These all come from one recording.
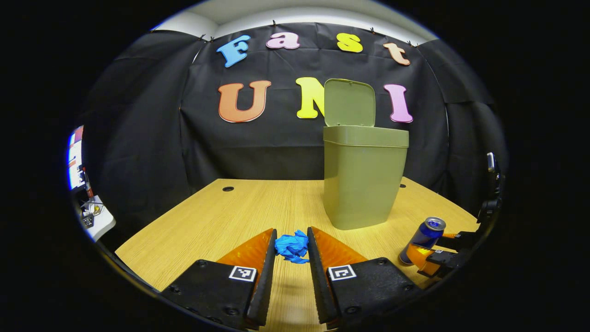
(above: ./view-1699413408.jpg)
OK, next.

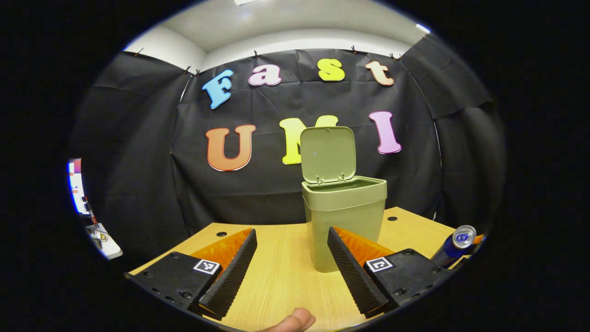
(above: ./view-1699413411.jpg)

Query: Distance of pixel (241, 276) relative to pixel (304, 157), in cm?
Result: 38.0 cm
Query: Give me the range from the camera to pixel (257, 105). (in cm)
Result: 75.8 cm
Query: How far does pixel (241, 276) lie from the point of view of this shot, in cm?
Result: 7.7 cm
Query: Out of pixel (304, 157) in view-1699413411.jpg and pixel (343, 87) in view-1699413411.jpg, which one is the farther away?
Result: pixel (343, 87) in view-1699413411.jpg
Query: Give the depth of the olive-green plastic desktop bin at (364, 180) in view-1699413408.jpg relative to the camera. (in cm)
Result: 28.3 cm
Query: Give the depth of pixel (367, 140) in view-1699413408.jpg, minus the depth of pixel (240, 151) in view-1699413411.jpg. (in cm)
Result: -48.6 cm
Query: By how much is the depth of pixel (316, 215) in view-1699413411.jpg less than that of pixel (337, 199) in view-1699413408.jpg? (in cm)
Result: 4.7 cm
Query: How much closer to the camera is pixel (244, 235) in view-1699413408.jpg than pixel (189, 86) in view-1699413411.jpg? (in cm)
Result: 37.9 cm
